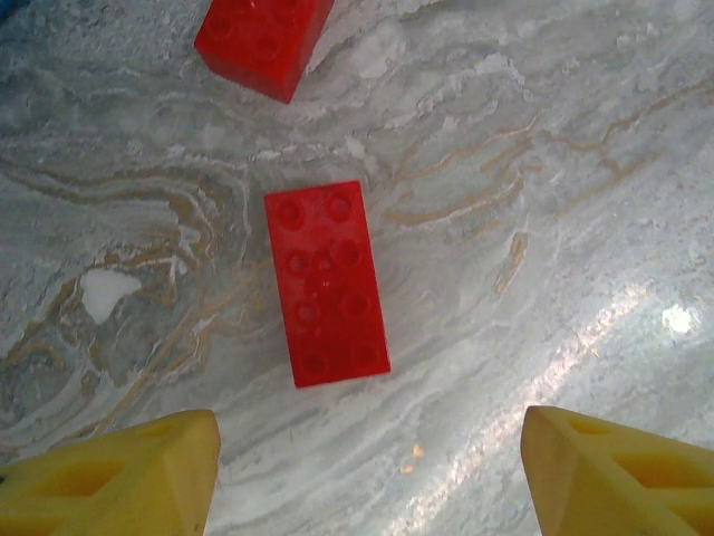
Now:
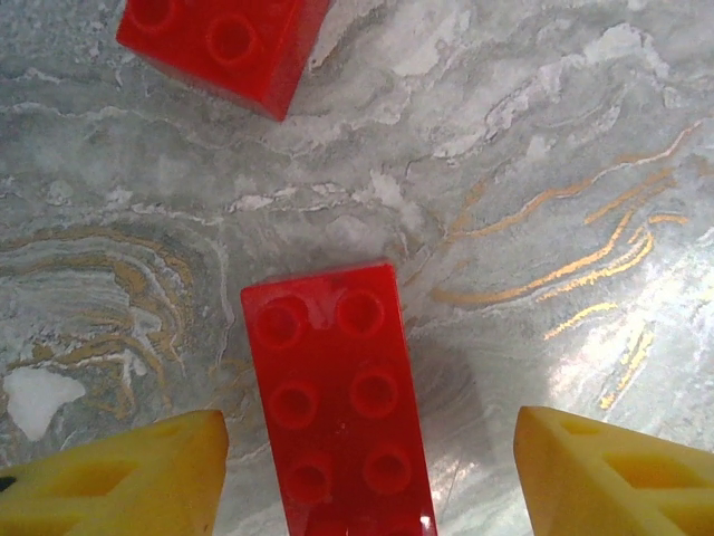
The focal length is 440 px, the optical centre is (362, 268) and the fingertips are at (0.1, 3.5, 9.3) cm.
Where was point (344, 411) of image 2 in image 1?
[328, 270]
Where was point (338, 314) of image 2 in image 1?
[326, 210]
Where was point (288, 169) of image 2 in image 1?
[291, 133]
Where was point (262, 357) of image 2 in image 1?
[277, 238]
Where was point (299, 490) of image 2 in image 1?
[298, 321]
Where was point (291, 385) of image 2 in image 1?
[295, 253]
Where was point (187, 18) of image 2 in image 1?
[242, 33]
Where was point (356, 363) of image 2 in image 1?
[336, 241]
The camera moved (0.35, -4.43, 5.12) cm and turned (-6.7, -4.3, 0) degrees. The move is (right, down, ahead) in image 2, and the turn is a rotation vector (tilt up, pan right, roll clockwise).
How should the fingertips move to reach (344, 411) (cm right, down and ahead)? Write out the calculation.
Same point in image 1: (328, 270)
Lens distortion: small
Corrected for the turn = (328, 270) rotated by (6.7, 4.3, 0) degrees = (361, 218)
Parallax in y = 218 − 411 = -193 px
Pixels from centre = 218 − 268 = -50 px
Depth = (focal length × move down − pixels from centre × move ahead) ÷ parallax = (440 × (-4.43) − (-50) × 5.12) ÷ (-193) = (-1949.2 − (-256)) ÷ (-193) = -1693.2 ÷ (-193) = 8.8 cm
Right of the camera = (x − centre x) × depth ÷ focal length = (344 − 362) × 8.8 ÷ 440 = -0.4 cm
Down from the camera = (y − centre y) × depth ÷ focal length = (411 − 268) × 8.8 ÷ 440 = 2.9 cm
Offset = (right, down, depth) − fingertips = (-0.4, 2.9, 8.8) − (0.1, 3.5, 9.3) = (-0.5, -0.6, -0.5) cm
Between the fingers? yes
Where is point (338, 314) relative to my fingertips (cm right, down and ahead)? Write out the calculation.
Same point in image 1: (326, 210)
Lens distortion: small
Corrected for the turn = (326, 210) rotated by (6.7, 4.3, 0) degrees = (359, 157)
Parallax in y = 157 − 314 = -157 px
Pixels from centre = 157 − 268 = -111 px
Depth = (focal length × move down − pixels from centre × move ahead) ÷ parallax = (440 × (-4.43) − (-111) × 5.12) ÷ (-157) = (-1949.2 − (-568.32)) ÷ (-157) = -1380.88 ÷ (-157) = 8.8 cm
Right of the camera = (x − centre x) × depth ÷ focal length = (338 − 362) × 8.8 ÷ 440 = -0.5 cm
Down from the camera = (y − centre y) × depth ÷ focal length = (314 − 268) × 8.8 ÷ 440 = 0.9 cm
Offset = (right, down, depth) − fingertips = (-0.5, 0.9, 8.8) − (0.1, 3.5, 9.3) = (-0.6, -2.6, -0.5) cm
Between the fingers? no
